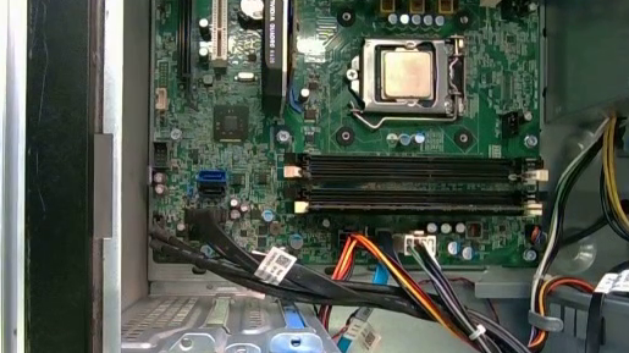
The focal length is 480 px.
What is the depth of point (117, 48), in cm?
14.8
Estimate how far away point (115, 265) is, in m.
0.148
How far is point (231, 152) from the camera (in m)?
0.297
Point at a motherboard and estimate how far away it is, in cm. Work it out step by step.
Pixel: (347, 73)
Edges: (154, 97), (541, 97)
Size in pixels = 541 - 154 = 387 px
True size ≈ 24.4 cm
Distance = focal length · true size / size in pixels = 480 · 24.4 / 387 = 30.3 cm
